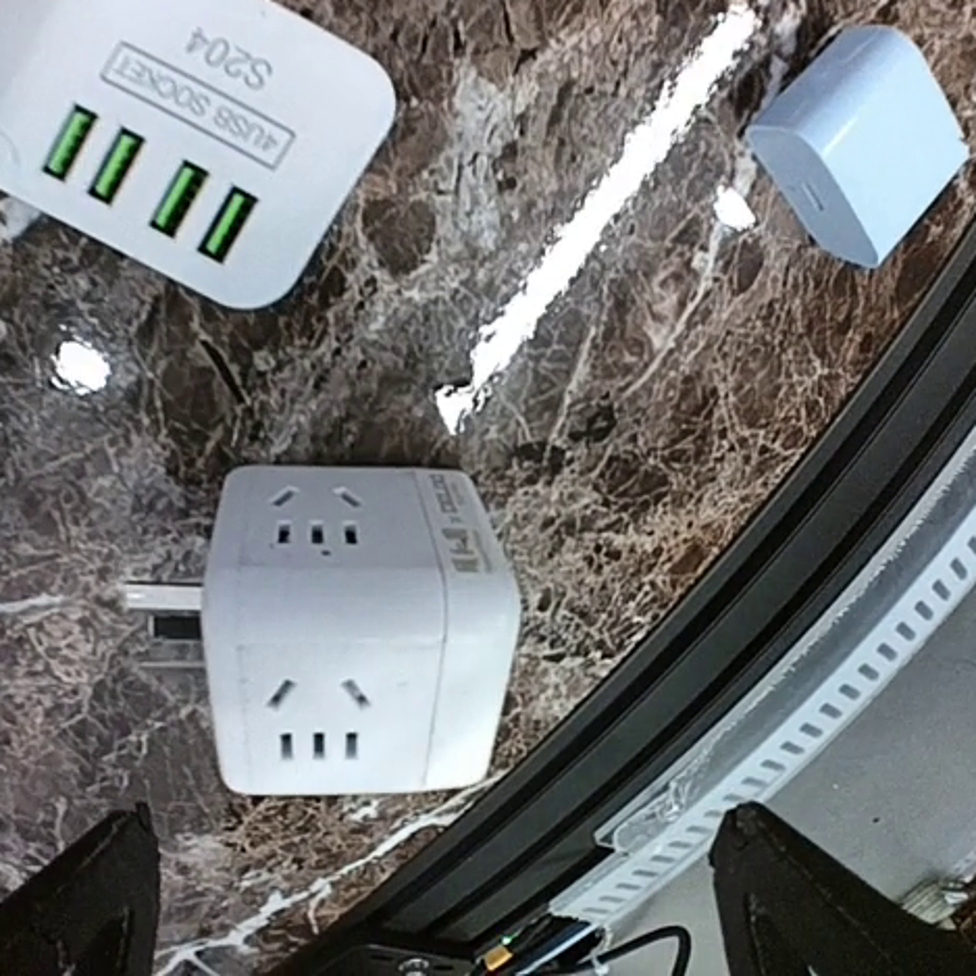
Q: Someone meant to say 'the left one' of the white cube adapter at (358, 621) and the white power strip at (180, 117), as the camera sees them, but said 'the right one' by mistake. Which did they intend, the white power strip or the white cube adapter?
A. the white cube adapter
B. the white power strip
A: B
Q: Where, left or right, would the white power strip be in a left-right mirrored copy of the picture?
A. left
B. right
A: B
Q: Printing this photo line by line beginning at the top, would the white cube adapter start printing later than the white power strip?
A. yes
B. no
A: A
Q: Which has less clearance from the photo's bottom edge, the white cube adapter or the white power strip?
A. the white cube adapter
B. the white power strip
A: A
